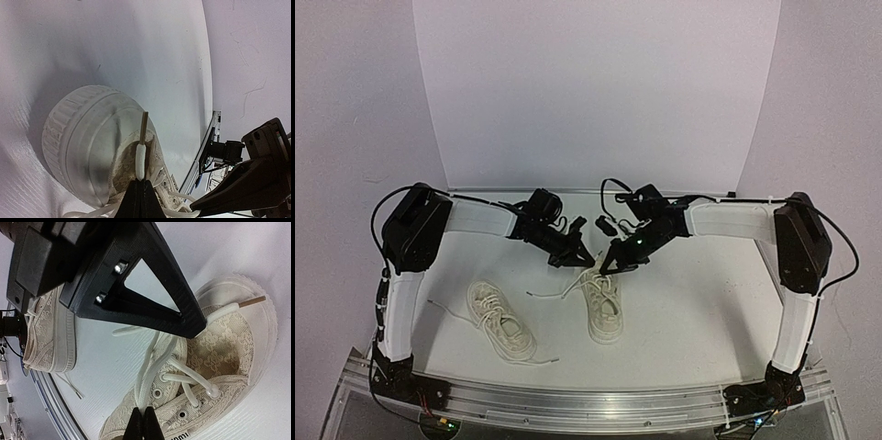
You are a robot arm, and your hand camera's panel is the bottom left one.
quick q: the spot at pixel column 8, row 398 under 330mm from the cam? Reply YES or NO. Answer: NO.
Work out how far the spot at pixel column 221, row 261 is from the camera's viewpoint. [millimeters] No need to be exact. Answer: 155
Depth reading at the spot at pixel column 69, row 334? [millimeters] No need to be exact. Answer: 271
